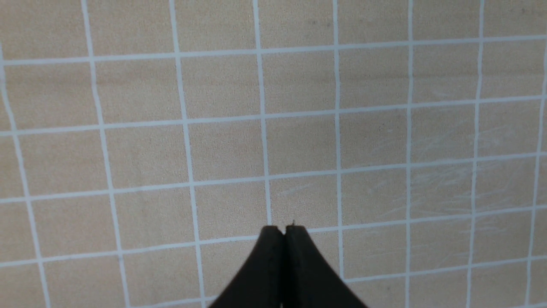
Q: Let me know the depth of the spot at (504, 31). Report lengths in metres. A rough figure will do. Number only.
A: 0.25
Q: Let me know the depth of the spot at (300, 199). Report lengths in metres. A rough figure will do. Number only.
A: 0.25
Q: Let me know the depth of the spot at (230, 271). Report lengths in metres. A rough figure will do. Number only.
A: 0.25
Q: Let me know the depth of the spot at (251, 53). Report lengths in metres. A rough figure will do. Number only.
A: 0.23
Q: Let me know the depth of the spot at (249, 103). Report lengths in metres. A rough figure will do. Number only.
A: 0.23
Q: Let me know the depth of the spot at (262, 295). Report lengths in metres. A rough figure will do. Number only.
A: 0.08
